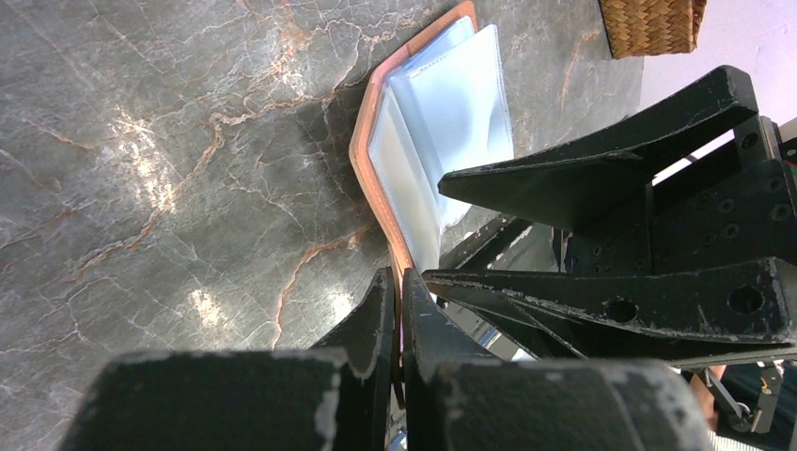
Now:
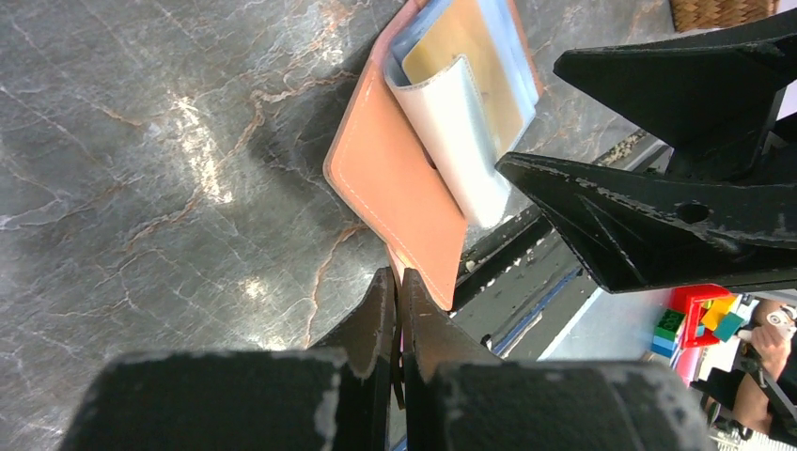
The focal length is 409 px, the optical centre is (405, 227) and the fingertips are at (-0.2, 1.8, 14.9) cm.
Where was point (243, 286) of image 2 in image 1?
[204, 311]
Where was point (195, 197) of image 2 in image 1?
[151, 222]
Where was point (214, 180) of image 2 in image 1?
[172, 204]
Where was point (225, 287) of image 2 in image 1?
[184, 314]
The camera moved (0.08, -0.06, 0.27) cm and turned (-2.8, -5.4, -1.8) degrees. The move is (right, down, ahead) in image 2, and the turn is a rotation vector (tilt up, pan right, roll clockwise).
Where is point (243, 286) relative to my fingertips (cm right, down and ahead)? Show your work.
Match in image 1: (204, 311)
Lens distortion: small
Without the rotation = (204, 311) rotated by (2.8, 5.4, 1.8) degrees = (249, 282)
Parallax in x = 249 - 243 = 6 px, too small to triangulate
Depth ≈ 15.1 cm
Right of the camera = (x - centre x) * depth / focal length = (243 - 405) * 15.1 / 409 = -6.0 cm
Down from the camera = (y - centre y) * depth / focal length = (286 - 227) * 15.1 / 409 = 2.2 cm
From the fingertips = (right, down, depth) - fingertips = (-6.0, 2.2, 15.1) - (-0.2, 1.8, 14.9) = (-5.8, 0.4, 0.2) cm
Is that point where the fingertips would close? no
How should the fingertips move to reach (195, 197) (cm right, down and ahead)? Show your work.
Match in image 1: (151, 222)
Lens distortion: small
Without the rotation = (151, 222) rotated by (2.8, 5.4, 1.8) degrees = (202, 196)
Parallax in x = 202 - 195 = 7 px, too small to triangulate
Depth ≈ 13.2 cm
Right of the camera = (x - centre x) * depth / focal length = (195 - 405) * 13.2 / 409 = -6.8 cm
Down from the camera = (y - centre y) * depth / focal length = (197 - 227) * 13.2 / 409 = -1.0 cm
From the fingertips = (right, down, depth) - fingertips = (-6.8, -1.0, 13.2) - (-0.2, 1.8, 14.9) = (-6.6, -2.8, -1.7) cm
Is that point where the fingertips would close? no
